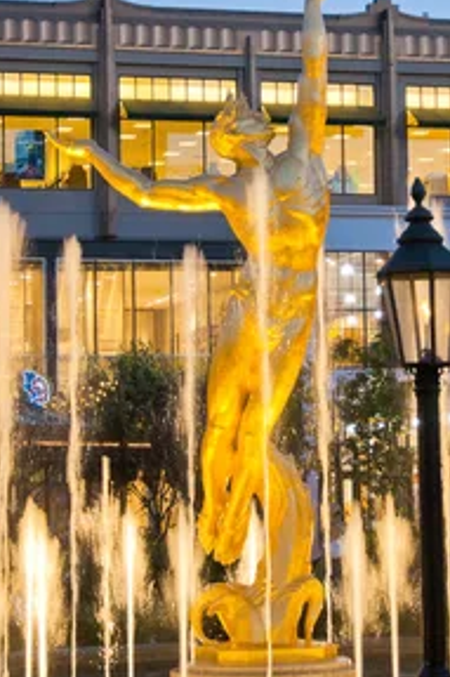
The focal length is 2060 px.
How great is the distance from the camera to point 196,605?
16728 millimetres

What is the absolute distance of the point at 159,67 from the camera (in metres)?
64.0

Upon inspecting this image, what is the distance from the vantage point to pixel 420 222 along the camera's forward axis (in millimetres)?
9778

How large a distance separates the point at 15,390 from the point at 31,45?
19924 mm

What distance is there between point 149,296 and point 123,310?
0.89 meters

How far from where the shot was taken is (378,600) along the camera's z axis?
30.2m

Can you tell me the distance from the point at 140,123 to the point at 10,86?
4.17 meters

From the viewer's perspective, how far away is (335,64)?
214 feet

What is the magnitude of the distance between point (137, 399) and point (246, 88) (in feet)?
70.3

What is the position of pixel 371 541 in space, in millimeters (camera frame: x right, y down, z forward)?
(2591, 3587, 36598)

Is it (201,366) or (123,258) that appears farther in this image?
(123,258)

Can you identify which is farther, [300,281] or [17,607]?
[17,607]

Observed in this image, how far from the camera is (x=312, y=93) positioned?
16298 mm

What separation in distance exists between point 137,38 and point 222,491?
160ft

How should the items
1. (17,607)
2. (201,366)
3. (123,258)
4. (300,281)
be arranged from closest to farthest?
1. (300,281)
2. (17,607)
3. (201,366)
4. (123,258)

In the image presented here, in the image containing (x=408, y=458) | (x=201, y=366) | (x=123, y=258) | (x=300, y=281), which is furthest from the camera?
(x=123, y=258)

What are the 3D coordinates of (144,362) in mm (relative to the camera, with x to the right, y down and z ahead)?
(-1830, 535, 47216)

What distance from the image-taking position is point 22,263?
61.7 meters

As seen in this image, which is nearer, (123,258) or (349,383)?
(349,383)

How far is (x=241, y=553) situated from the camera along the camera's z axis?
55.6 feet

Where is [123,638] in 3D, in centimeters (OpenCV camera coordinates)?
(-126, 372, 2586)

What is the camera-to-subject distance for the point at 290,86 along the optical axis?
65827mm

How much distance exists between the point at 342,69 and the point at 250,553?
4817 centimetres
